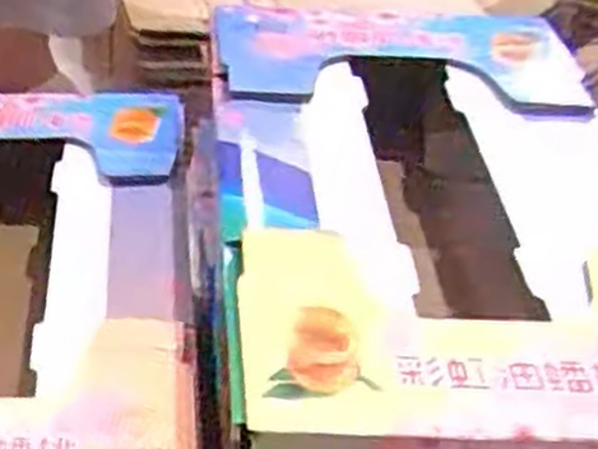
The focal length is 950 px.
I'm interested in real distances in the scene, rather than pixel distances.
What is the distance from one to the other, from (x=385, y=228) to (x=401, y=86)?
0.481 ft

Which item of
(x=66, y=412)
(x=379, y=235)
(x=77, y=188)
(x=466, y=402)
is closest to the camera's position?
(x=466, y=402)

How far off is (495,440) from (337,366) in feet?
0.249

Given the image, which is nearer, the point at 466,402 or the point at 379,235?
the point at 466,402

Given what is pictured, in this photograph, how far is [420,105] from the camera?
0.684 m

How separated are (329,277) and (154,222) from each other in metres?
0.236

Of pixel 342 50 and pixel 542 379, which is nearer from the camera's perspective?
pixel 542 379

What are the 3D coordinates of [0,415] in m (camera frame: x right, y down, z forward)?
(-0.168, 0.107, 0.513)

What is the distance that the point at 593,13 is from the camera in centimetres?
111.5

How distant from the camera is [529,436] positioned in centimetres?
42.9

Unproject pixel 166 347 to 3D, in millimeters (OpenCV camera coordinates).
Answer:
(-80, 74, 563)

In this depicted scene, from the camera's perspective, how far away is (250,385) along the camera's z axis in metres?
0.430

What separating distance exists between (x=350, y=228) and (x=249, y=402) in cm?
18.2

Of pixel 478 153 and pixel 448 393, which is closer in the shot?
pixel 448 393

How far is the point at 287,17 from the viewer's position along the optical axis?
2.414ft

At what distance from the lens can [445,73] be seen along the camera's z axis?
0.679 metres

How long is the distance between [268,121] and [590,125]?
212 mm

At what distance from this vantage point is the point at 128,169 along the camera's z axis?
709mm

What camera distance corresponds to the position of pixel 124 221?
684mm

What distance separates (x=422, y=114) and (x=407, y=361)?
0.279 m

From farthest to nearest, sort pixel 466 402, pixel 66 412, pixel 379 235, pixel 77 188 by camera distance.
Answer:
pixel 77 188 → pixel 379 235 → pixel 66 412 → pixel 466 402

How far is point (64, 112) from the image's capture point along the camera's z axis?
29.46 inches

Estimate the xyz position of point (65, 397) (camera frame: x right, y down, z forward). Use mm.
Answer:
(-134, 100, 530)
